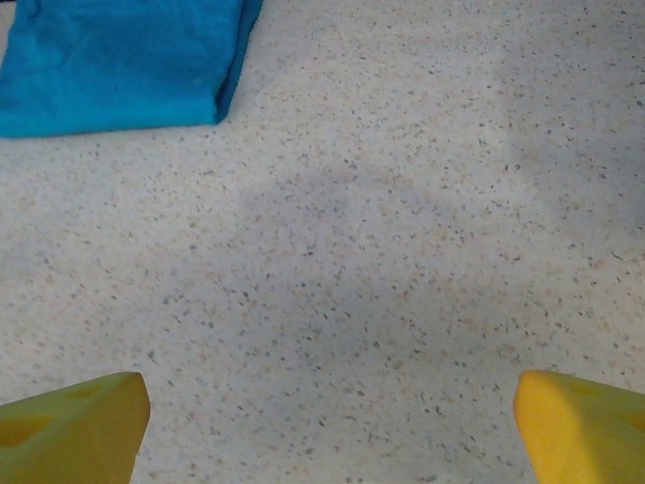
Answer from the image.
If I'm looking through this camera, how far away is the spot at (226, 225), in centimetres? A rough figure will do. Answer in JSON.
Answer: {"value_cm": 25}
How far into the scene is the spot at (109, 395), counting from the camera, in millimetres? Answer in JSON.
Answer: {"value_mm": 79}
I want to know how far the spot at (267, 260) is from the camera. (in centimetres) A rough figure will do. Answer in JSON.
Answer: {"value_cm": 23}
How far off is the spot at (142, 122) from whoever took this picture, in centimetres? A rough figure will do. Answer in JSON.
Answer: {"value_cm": 30}
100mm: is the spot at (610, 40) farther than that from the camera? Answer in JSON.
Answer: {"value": true}
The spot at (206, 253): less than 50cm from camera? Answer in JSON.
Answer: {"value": true}
